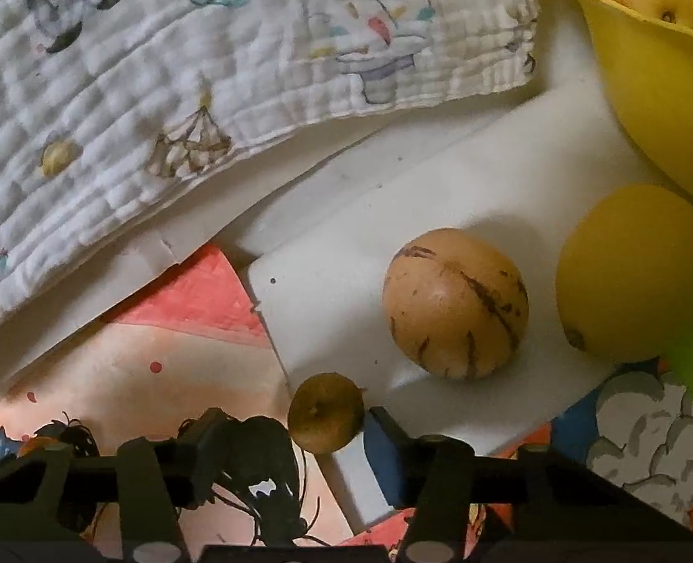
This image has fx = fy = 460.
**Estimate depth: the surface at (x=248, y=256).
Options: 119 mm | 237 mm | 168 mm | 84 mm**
237 mm

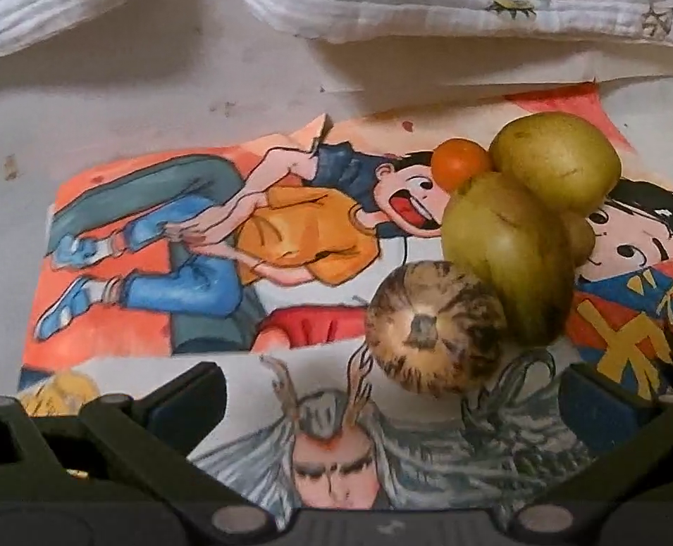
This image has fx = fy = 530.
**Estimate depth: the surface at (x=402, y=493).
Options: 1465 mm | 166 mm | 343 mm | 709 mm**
166 mm

